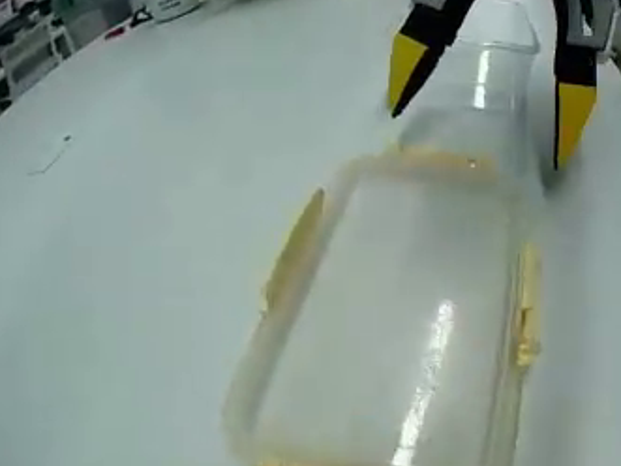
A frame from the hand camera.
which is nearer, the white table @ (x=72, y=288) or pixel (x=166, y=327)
pixel (x=166, y=327)

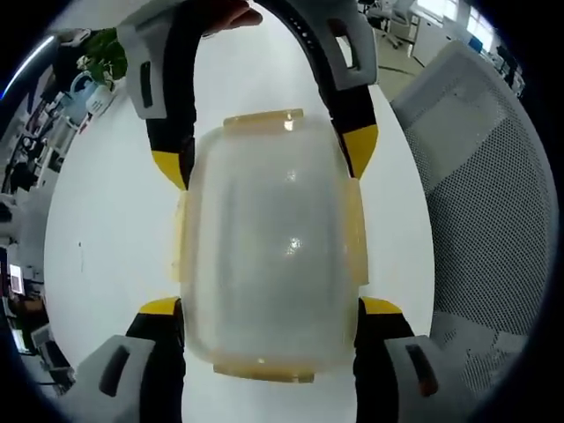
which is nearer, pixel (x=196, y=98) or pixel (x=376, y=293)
pixel (x=376, y=293)

